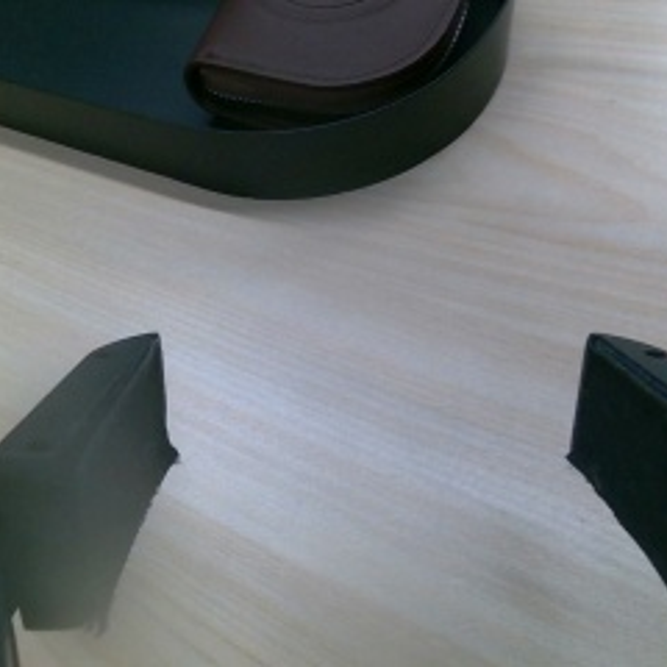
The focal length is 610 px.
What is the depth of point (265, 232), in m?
0.20
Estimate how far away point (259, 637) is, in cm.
14.1
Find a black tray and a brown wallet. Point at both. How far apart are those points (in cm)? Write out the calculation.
Black tray: pixel (59, 68), depth ≈ 25.7 cm
Brown wallet: pixel (298, 62), depth ≈ 19.3 cm
Gap in the image plane ≈ 10.8 cm
Depth gap = 25.7 - 19.3 = 6.4 cm
Distance = √(gap in the image plane² + depth gap²) = √(10.8² + 6.4²) = 12.6 cm
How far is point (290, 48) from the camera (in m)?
0.20
